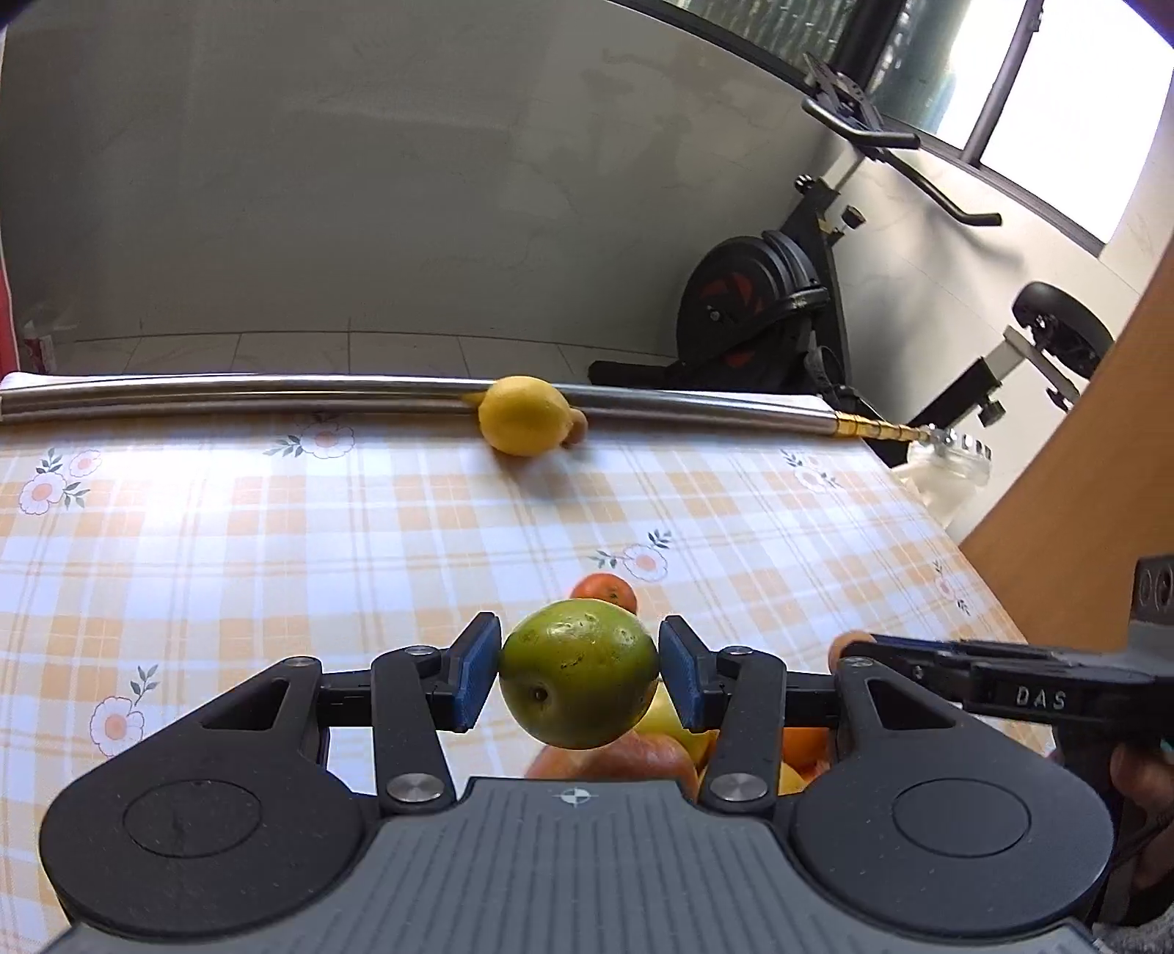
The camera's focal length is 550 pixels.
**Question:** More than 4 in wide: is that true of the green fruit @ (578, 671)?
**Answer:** Nope

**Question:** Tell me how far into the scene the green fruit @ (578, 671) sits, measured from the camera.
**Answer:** 0.121 m.

